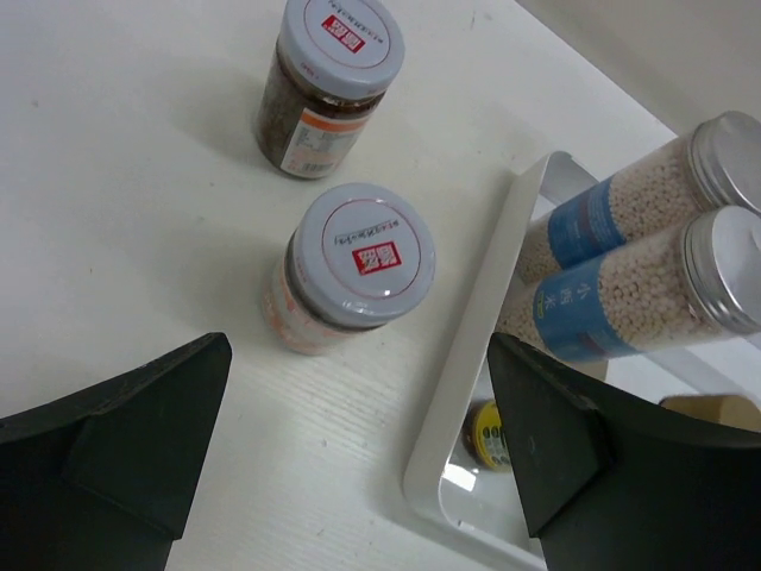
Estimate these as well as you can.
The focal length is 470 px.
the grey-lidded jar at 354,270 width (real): 5.7cm
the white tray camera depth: 28.0cm
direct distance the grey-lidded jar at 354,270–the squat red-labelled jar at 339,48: 11.0cm
